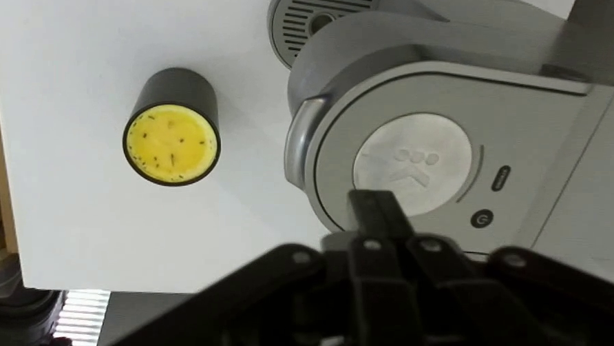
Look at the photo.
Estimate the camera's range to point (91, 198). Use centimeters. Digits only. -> 58.8
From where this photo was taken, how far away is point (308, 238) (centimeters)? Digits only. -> 66.1
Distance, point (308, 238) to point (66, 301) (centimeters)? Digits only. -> 76.0
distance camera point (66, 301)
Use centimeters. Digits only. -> 113.9
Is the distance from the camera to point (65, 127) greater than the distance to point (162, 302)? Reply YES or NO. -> NO
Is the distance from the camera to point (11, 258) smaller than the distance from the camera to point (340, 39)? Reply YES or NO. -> NO
